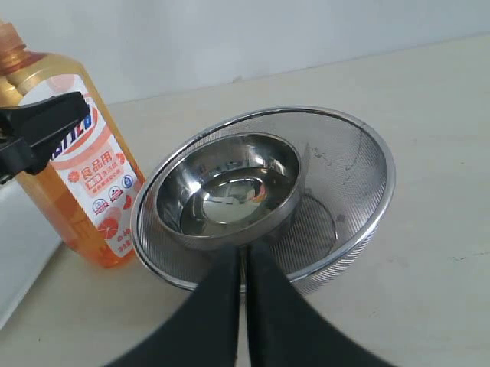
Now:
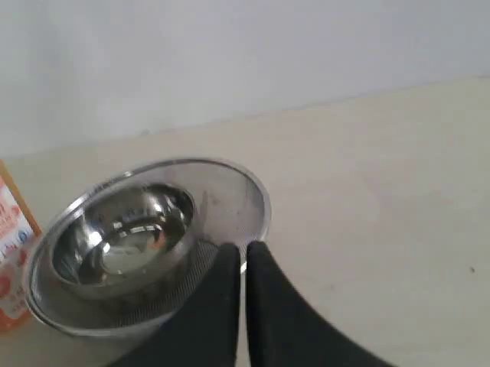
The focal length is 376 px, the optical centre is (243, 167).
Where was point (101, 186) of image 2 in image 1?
[200, 136]
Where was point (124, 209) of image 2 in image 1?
[223, 160]
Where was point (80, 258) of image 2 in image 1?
[180, 206]
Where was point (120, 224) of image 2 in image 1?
[219, 174]
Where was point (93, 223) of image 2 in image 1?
[193, 173]
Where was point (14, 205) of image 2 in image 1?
[120, 152]
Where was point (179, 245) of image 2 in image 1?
[284, 205]
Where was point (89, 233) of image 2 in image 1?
[190, 182]
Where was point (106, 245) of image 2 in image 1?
[206, 194]
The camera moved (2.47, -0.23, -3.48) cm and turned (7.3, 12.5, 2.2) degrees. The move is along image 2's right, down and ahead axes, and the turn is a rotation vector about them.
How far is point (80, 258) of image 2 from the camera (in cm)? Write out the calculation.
Same point in image 1: (180, 206)
Lens distortion: small
Corrected for the turn = (180, 206) rotated by (-7.3, -12.5, -2.2) degrees = (91, 264)
Parallax in x = 91 - 80 = 11 px
Pixels from centre = 91 - 243 = -152 px
Depth = (focal length · move right - pixels from centre · move ahead) / parallax = (376 · 2.47 - (-152) · (-3.48)) / 11 = (928.72 - 528.96) / 11 = 399.76 / 11 = 36.3 cm
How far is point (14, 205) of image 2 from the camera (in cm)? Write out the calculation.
Same point in image 1: (120, 152)
Lens distortion: small
Corrected for the turn = (120, 152) rotated by (-7.3, -12.5, -2.2) degrees = (20, 208)
Parallax in x = 20 - 14 = 6 px, too small to triangulate
Depth by eye ≈ 36.4 cm
